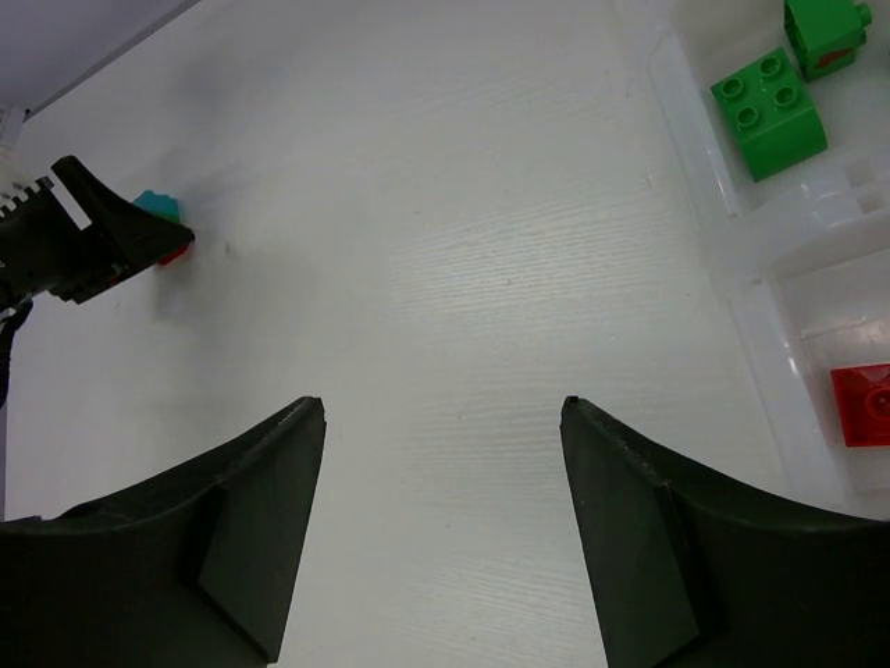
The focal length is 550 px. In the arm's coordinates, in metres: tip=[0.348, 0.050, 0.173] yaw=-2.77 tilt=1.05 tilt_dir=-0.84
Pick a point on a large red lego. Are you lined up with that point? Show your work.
Large red lego: at (860, 386)
Going straight down, the gripper lands at: (615, 394)
Offset right in the image ≈ 0.104 m
Offset up in the image ≈ 0.003 m
Image right, in the arm's axes = (cos(yaw), sin(yaw)) = (cos(-2.77), sin(-2.77)) = (-0.932, -0.363)
Image up, in the arm's axes = (-sin(yaw), cos(yaw)) = (0.363, -0.932)
Move = offset right * image right + offset up * image up = 0.104 * (-0.932, -0.363) + 0.003 * (0.363, -0.932) = (-0.096, -0.041) m
Goal = tip + move = (0.348, 0.050) + (-0.096, -0.041) = (0.252, 0.009) m
Distance to move = sqrt((-0.096)^2 + (-0.041)^2) = 0.104 m
Lined up (within 0.02 m)? 0.104 >= 0.02, so no
